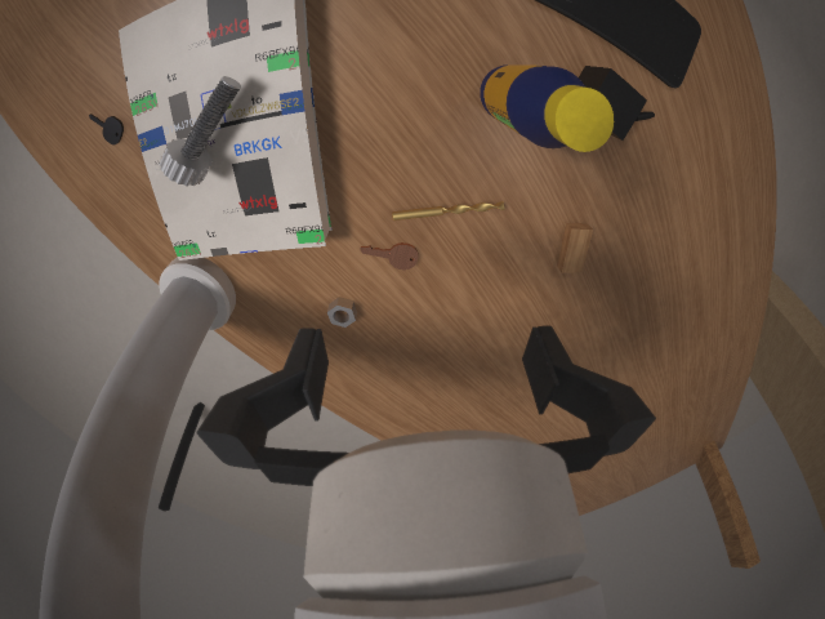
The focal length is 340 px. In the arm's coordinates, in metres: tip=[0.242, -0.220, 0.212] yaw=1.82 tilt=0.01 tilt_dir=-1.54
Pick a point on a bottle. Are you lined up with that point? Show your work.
Bottle: pixel (548, 106)
Spot straight below the gripper: (415, 185)
Gap right in the picture: about 0.054 m
Gap up in the picture: about 0.082 m
Picture right, in the arm's axes = (cos(yaw), sin(yaw)) = (cos(1.82), sin(1.82)) = (-0.247, 0.969)
Picture up, in the arm's axes = (-sin(yaw), cos(yaw)) = (-0.969, -0.247)
Move = gap right * picture right + gap up * picture up = 0.054 * (-0.247, 0.969) + 0.082 * (-0.969, -0.247) = (-0.093, 0.032) m
Target = tip + move = (0.242, -0.220) + (-0.093, 0.032) = (0.149, -0.188) m
Length of the move = sqrt((-0.093)^2 + 0.032^2) = 0.098 m
Lined up (within 0.02 m)? 0.098 >= 0.02, so no
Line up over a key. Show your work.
Key: pixel (395, 254)
Spot straight below the gripper: (415, 185)
Gap right in the picture: about -0.017 m
Gap up in the picture: about -0.063 m
Picture right, in the arm's axes = (cos(yaw), sin(yaw)) = (cos(1.82), sin(1.82)) = (-0.247, 0.969)
Picture up, in the arm's axes = (-sin(yaw), cos(yaw)) = (-0.969, -0.247)
Move = gap right * picture right + gap up * picture up = -0.017 * (-0.247, 0.969) + (-0.063) * (-0.969, -0.247) = (0.065, -0.001) m
Target = tip + move = (0.242, -0.220) + (0.065, -0.001) = (0.307, -0.221) m
Length of the move = sqrt(0.065^2 + (-0.001)^2) = 0.065 m
Already lined up (within 0.02 m)? 0.065 >= 0.02, so no
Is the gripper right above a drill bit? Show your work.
Drill bit: pixel (444, 210)
Spot straight below the gripper: (415, 185)
Gap right in the picture: about 0.024 m
Gap up in the picture: about -0.020 m
Picture right, in the arm's axes = (cos(yaw), sin(yaw)) = (cos(1.82), sin(1.82)) = (-0.247, 0.969)
Picture up, in the arm's axes = (-sin(yaw), cos(yaw)) = (-0.969, -0.247)
Move = gap right * picture right + gap up * picture up = 0.024 * (-0.247, 0.969) + (-0.020) * (-0.969, -0.247) = (0.013, 0.028) m
Target = tip + move = (0.242, -0.220) + (0.013, 0.028) = (0.255, -0.192) m
Length of the move = sqrt(0.013^2 + 0.028^2) = 0.031 m
Lined up (within 0.02 m)? 0.031 >= 0.02, so no
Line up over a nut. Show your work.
Nut: pixel (342, 317)
Spot straight below the gripper: (415, 185)
Gap right in the picture: about -0.072 m
Gap up in the picture: about -0.136 m
Picture right, in the arm's axes = (cos(yaw), sin(yaw)) = (cos(1.82), sin(1.82)) = (-0.247, 0.969)
Picture up, in the arm's axes = (-sin(yaw), cos(yaw)) = (-0.969, -0.247)
Move = gap right * picture right + gap up * picture up = -0.072 * (-0.247, 0.969) + (-0.136) * (-0.969, -0.247) = (0.150, -0.036) m
Target = tip + move = (0.242, -0.220) + (0.150, -0.036) = (0.392, -0.256) m
Length of the move = sqrt(0.150^2 + (-0.036)^2) = 0.154 m
Already lined up (within 0.02 m)? 0.154 >= 0.02, so no
